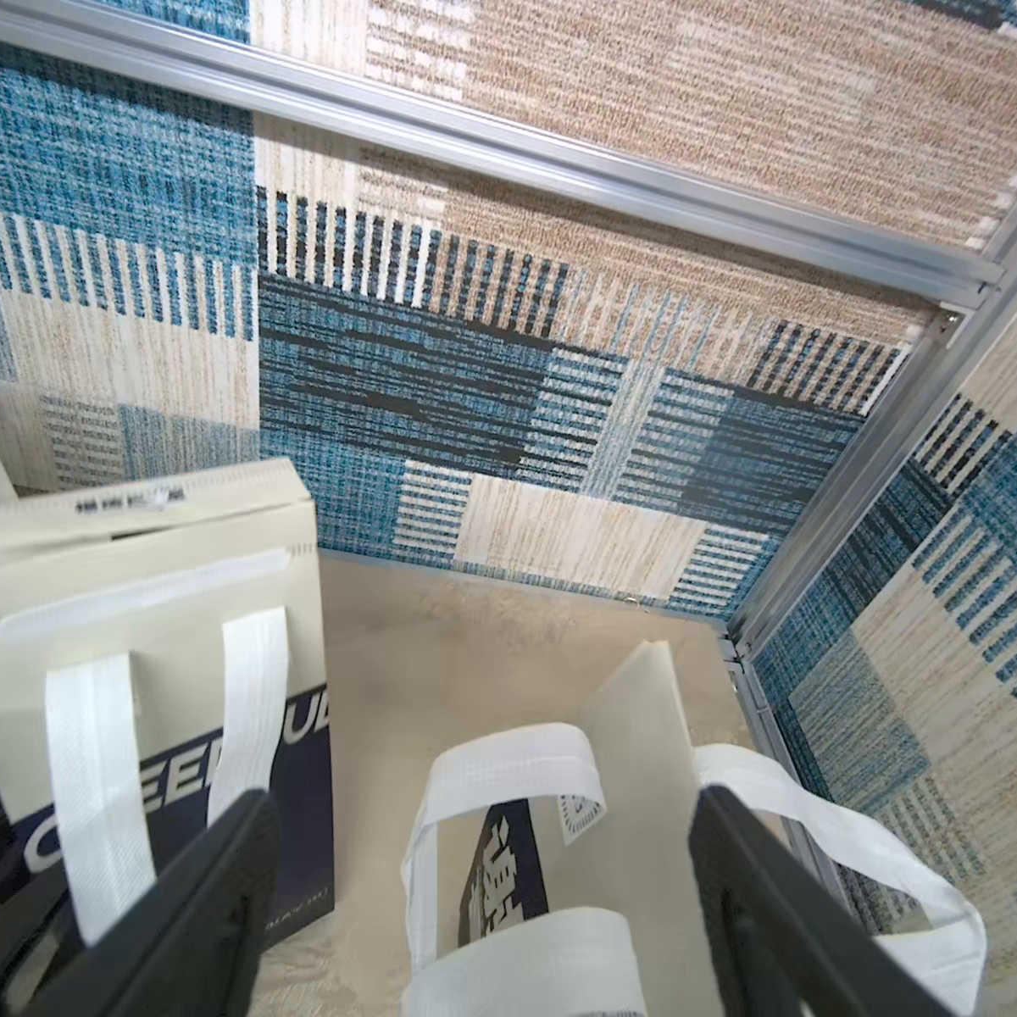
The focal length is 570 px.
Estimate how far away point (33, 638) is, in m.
0.179
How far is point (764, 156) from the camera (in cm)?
40.7
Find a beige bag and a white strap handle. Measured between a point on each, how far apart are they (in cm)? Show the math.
Beige bag: at (135, 651), depth ≈ 19.7 cm
White strap handle: at (553, 965), depth ≈ 16.7 cm
Difference in the image plane ≈ 16.1 cm
Depth difference = 19.7 - 16.7 = 3.0 cm
Total distance = √(difference in the image plane² + depth difference²) = √(16.1² + 3.0²) = 16.4 cm
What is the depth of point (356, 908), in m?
0.377
